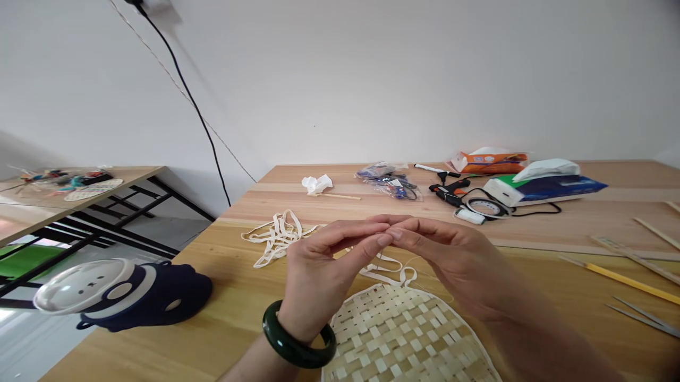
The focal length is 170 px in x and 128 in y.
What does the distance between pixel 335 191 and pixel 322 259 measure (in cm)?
40.3

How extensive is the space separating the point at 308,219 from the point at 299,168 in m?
0.36

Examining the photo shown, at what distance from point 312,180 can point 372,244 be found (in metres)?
0.45

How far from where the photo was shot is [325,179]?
58.3 cm

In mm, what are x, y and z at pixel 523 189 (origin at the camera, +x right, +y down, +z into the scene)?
(428, -9, 388)

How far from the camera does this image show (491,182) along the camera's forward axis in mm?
436

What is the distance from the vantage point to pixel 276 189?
0.60 m

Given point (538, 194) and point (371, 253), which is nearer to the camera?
point (371, 253)

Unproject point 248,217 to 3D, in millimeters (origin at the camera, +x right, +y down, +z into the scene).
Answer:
(-262, 100, 491)

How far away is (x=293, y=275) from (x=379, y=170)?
1.454ft

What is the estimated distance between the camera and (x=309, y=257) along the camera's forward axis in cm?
13.9

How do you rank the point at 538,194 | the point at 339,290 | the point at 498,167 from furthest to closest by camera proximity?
the point at 498,167
the point at 538,194
the point at 339,290

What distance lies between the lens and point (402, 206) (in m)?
0.45

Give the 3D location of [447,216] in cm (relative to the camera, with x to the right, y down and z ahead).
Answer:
(26.5, 8.0, 40.7)

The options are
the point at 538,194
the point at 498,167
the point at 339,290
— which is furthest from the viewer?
the point at 498,167

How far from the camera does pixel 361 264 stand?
134mm

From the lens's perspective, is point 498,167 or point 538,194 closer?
point 538,194

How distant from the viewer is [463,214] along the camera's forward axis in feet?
1.26

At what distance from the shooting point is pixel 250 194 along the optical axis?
0.61 metres

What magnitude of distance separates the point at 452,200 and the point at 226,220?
0.62 meters

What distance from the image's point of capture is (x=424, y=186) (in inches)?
19.76

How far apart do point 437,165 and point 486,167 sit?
135 mm
